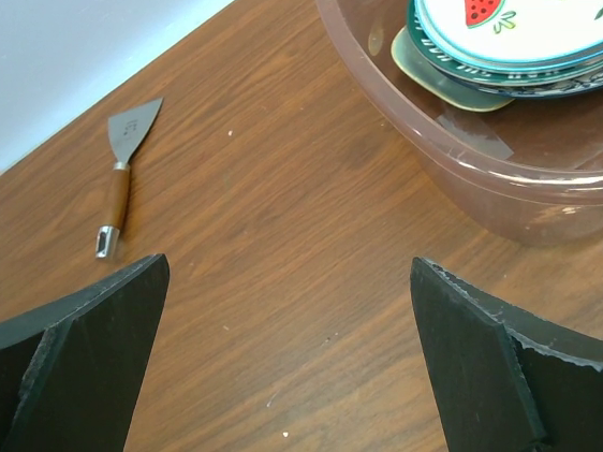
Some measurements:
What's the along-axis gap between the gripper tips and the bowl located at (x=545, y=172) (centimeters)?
4.8 centimeters
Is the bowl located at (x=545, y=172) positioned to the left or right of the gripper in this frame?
Right
